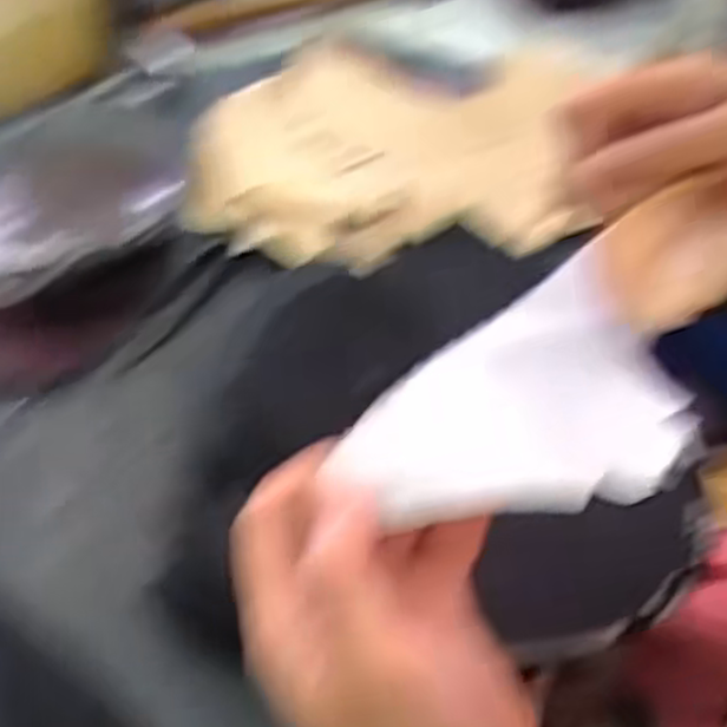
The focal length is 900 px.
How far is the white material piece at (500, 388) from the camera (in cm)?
26.1
